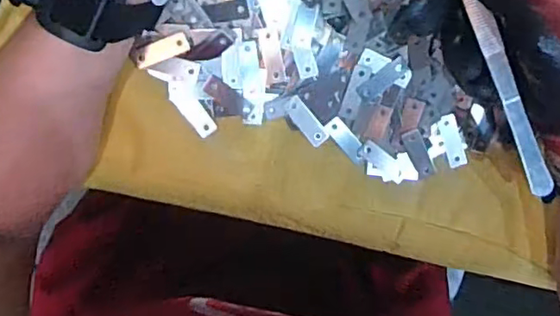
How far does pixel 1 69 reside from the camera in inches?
12.15

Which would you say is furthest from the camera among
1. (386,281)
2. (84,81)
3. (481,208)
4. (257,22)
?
(386,281)

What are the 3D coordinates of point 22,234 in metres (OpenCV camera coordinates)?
(-0.145, 0.042, 0.332)

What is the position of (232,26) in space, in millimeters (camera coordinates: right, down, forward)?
(-29, -80, 346)

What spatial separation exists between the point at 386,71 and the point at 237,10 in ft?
0.329

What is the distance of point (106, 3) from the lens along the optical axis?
0.898 ft

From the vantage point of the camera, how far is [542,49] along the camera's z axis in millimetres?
264

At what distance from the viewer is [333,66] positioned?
35.7cm

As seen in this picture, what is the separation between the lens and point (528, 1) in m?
0.256

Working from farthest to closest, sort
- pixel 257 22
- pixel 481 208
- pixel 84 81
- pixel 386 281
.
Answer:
pixel 386 281
pixel 481 208
pixel 257 22
pixel 84 81

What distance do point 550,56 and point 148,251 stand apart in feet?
1.190

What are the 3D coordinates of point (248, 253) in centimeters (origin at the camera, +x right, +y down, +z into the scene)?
(-2.7, 8.4, 51.7)

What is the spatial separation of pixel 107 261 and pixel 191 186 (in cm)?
16.5

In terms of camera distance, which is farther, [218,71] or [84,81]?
[218,71]

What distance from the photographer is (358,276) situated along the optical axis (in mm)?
500

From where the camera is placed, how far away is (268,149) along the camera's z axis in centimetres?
36.9

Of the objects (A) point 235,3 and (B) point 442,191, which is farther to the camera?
(B) point 442,191

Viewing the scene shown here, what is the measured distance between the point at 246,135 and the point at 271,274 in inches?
7.43

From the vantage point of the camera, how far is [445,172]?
1.247 feet

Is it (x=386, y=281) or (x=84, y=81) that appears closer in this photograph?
(x=84, y=81)

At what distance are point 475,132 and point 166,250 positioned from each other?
0.280 metres

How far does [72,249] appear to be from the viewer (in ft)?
1.590

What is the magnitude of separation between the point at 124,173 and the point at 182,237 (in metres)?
0.152
